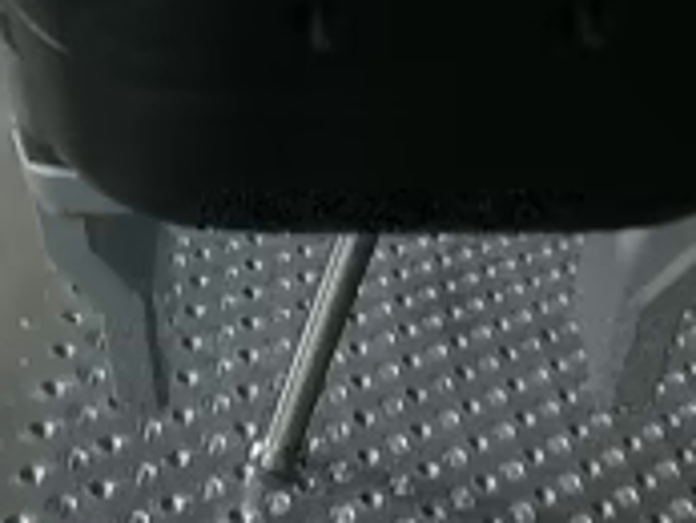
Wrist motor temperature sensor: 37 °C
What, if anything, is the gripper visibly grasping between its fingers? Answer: Nothing visible
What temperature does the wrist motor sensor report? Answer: The wrist motor sensor reports 37 °C.
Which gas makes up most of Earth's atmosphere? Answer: Nitrogen gas
depth of the upright post @ x=311, y=352
Tell me briefly. Answer: 0.344 m from the camera.
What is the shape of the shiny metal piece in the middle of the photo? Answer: Cylindrical
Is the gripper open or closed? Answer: Open
